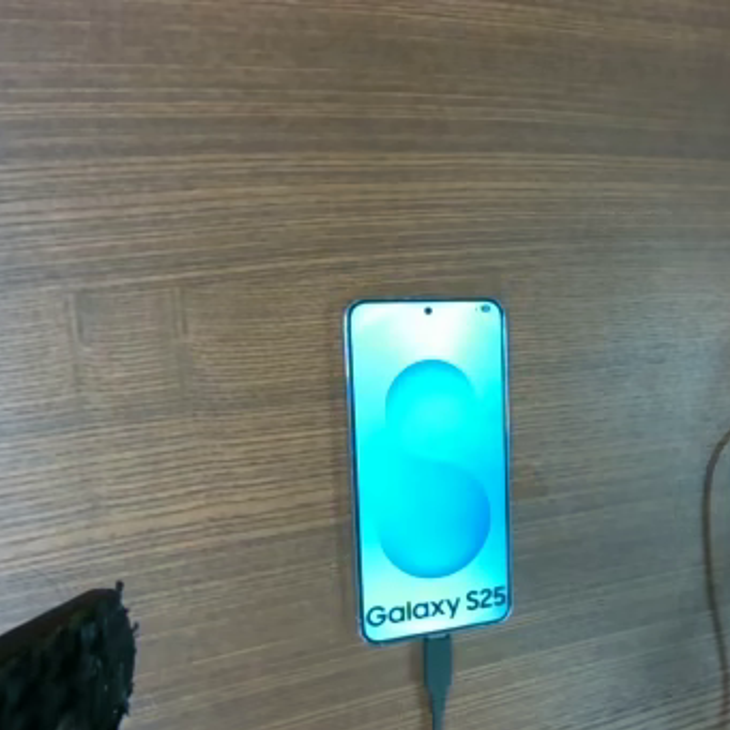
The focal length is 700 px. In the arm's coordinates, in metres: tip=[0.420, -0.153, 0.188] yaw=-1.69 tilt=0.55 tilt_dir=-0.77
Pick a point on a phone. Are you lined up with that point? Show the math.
Phone: pixel (427, 354)
Spot straight below the gripper: (291, 456)
Offset right in the image ≈ 0.055 m
Offset up in the image ≈ 0.042 m
Image right, in the arm's axes = (cos(yaw), sin(yaw)) = (cos(-1.69), sin(-1.69)) = (-0.119, -0.993)
Image up, in the arm's axes = (-sin(yaw), cos(yaw)) = (0.993, -0.119)
Move = offset right × image right + offset up × image up = 0.055 × (-0.119, -0.993) + 0.042 × (0.993, -0.119) = (0.035, -0.060) m
Goal = tip + move = (0.420, -0.153) + (0.035, -0.060) = (0.455, -0.213) m
Length of the move = √(0.035² + (-0.060)²) = 0.069 m
Lined up (within 0.02 m)? 0.069 ≥ 0.02, so no
